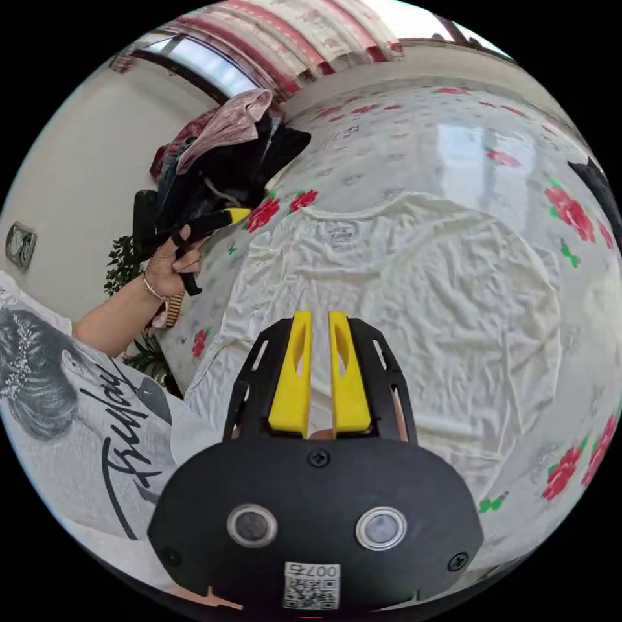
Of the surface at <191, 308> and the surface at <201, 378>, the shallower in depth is the surface at <201, 378>.
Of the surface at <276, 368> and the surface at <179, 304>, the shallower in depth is the surface at <276, 368>.
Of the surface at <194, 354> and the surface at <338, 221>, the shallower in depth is the surface at <338, 221>.
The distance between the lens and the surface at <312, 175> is 45.2 cm.
